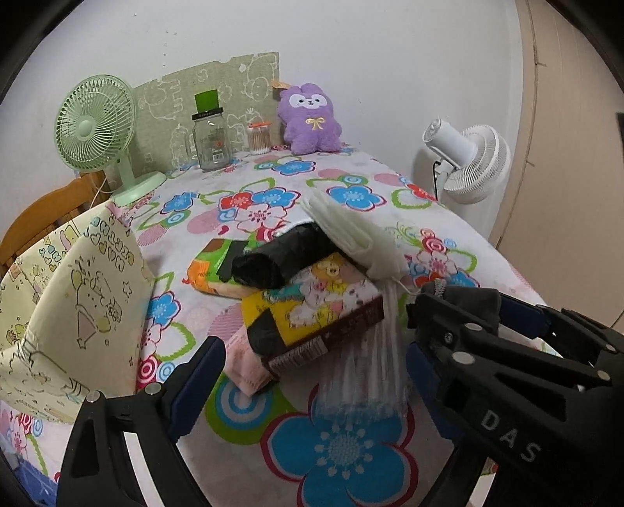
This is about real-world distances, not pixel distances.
Find the distance between the spot at (409, 216) and the spot at (266, 207). Roughly is fine. -> 183 millimetres
Estimate the true distance between the spot at (303, 68) and the spot at (444, 318). Roughly is fine. -> 680 millimetres
How far is it from the spot at (389, 325) over to the spot at (453, 203)? Roughly is fine. -> 1011 millimetres
So how far away from us is the spot at (444, 318) in this picture? Roughly is fine. -> 102 millimetres
How far does the camera sit from the spot at (409, 216)? Roughly is fine. -> 273 millimetres
Is it the case that the spot at (400, 284) lies farther from the camera than the spot at (303, 68)? (yes/no) -> no
